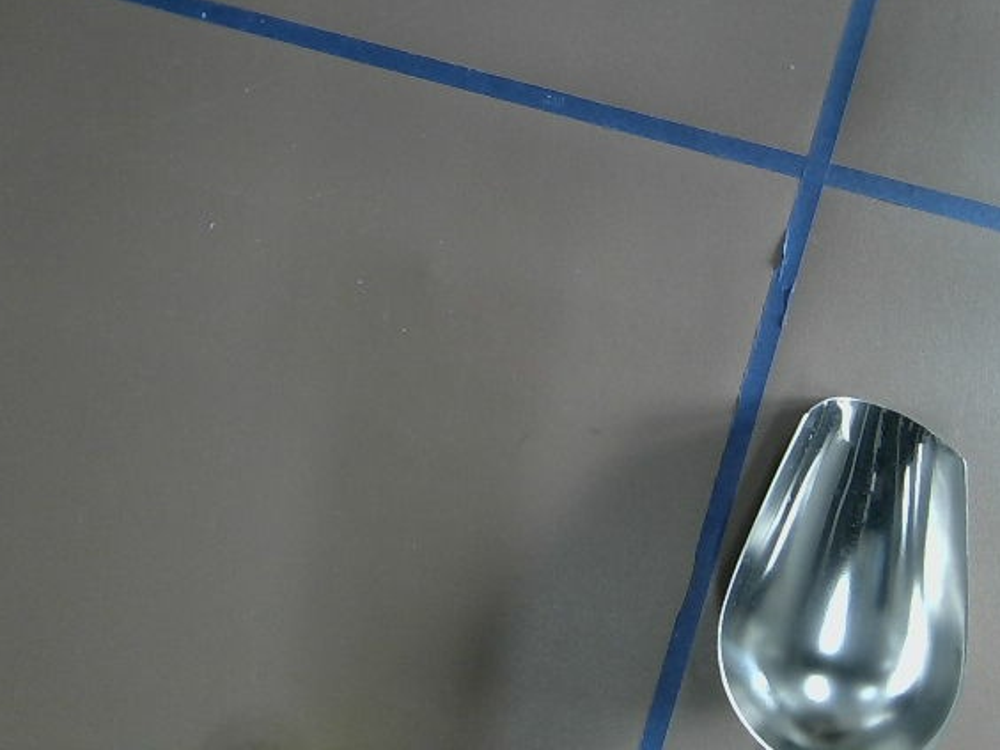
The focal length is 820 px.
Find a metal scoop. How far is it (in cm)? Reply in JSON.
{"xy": [844, 616], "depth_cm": 34.1}
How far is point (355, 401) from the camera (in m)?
0.373
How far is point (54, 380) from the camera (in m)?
0.381
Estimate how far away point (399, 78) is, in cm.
37.1
